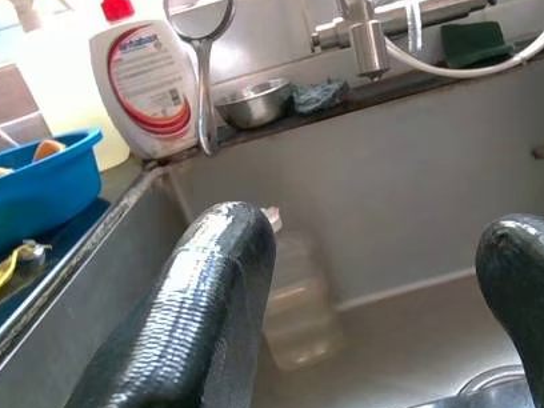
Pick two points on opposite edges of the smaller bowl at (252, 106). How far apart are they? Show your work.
True span ≈ 7.3 cm
Edges: (222, 117), (291, 94)
Apparent span = √((291 − 222)² + (117 − 94)²) = 73 px
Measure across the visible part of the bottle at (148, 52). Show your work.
True span ≈ 8.6 cm
Edges: (94, 70), (180, 42)
Apparent span = √((180 − 94)² + (70 − 42)²) = 90 px
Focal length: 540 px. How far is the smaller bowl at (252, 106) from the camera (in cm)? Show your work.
Distance = focal length × true span ÷ apparent span = 540 × 7.3 ÷ 73 = 54.0 cm
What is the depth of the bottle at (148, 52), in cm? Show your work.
Distance = focal length × true span ÷ apparent span = 540 × 8.6 ÷ 90 = 51.6 cm
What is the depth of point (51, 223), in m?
0.41
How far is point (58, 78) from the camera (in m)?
0.54
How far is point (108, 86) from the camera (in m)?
0.52
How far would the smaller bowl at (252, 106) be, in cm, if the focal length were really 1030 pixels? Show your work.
Distance = focal length × true span ÷ apparent span = 1030 × 7.3 ÷ 73 = 103.0 cm
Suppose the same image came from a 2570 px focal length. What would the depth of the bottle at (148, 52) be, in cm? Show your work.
Distance = focal length × true span ÷ apparent span = 2570 × 8.6 ÷ 90 = 245.6 cm
